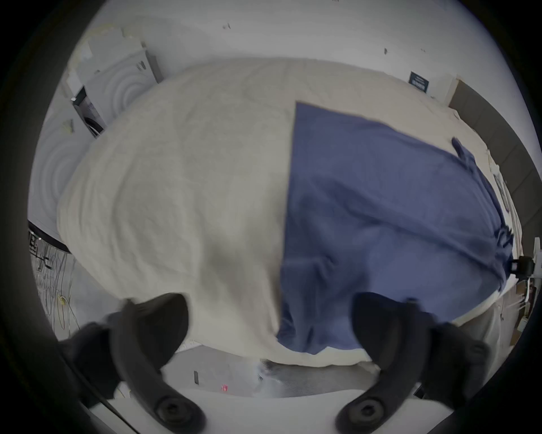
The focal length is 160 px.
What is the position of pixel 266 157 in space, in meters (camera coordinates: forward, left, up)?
(0.204, 0.007, 0.080)

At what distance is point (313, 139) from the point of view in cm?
21.6

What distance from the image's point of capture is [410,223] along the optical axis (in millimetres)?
155

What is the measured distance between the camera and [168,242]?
164 mm

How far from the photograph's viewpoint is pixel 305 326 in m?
0.126

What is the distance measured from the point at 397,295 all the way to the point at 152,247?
290 millimetres

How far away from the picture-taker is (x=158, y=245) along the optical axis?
0.163 m

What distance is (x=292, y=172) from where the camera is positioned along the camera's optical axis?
0.191 metres

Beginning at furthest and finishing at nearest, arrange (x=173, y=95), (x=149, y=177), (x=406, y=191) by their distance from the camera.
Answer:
(x=173, y=95)
(x=149, y=177)
(x=406, y=191)

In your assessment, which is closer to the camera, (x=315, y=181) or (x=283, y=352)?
(x=283, y=352)

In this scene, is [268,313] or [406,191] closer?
[268,313]

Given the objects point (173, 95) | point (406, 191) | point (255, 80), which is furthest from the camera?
point (173, 95)

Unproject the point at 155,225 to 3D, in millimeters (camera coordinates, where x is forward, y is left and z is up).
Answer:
(174, 152, -10)

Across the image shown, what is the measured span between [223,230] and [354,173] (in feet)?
0.585

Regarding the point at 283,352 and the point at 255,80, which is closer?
the point at 283,352

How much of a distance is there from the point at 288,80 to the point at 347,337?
1.800ft

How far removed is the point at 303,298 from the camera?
0.441 ft

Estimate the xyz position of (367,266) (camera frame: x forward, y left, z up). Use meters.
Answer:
(0.140, -0.098, -0.050)

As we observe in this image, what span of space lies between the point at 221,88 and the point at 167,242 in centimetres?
43.4

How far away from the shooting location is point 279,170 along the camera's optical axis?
0.194 m

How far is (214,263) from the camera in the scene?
0.499 feet

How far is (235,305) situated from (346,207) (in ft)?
0.514

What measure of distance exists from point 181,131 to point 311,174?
266 mm
